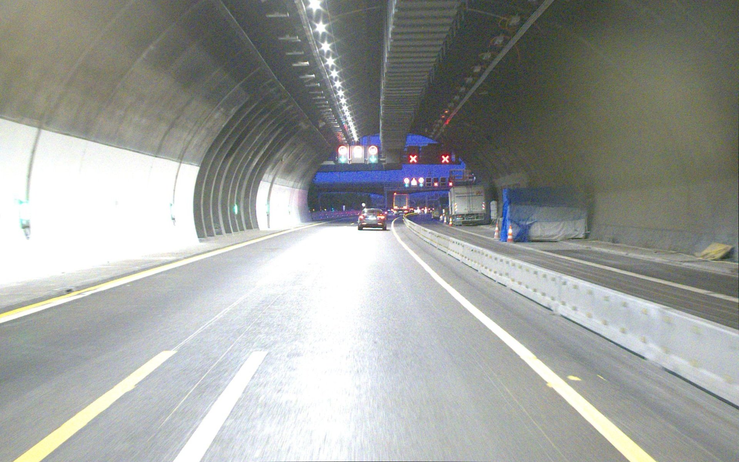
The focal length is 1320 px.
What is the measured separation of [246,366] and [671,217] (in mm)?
34603

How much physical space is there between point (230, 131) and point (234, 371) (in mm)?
39649

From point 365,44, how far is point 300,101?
11295mm

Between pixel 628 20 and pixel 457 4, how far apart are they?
648 centimetres

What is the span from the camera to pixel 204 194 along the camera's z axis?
51333mm

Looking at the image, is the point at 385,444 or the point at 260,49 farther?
the point at 260,49

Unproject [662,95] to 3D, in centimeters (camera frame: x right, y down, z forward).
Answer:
(911, -400, 4056)

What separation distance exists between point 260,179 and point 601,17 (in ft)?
130

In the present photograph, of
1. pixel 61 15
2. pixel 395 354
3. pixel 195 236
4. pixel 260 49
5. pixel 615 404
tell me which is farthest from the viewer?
pixel 195 236

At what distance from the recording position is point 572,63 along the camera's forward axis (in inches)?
1850

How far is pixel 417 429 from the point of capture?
904 cm

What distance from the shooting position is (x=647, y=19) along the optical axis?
114ft

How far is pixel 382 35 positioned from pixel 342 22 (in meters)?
6.23

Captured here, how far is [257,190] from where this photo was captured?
75.2m

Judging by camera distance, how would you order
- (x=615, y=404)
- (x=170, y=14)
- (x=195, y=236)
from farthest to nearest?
(x=195, y=236) > (x=170, y=14) > (x=615, y=404)

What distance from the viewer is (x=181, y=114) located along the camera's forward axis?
39849 mm

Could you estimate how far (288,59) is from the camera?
47.7m

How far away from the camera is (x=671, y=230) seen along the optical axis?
147ft

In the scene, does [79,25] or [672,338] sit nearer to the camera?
[672,338]

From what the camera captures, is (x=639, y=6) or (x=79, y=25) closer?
(x=79, y=25)

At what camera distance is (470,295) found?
22.6 metres

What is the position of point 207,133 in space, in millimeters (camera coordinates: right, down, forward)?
(-5621, -3266, 46506)

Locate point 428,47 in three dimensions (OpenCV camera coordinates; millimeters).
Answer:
(1904, -5486, 40637)
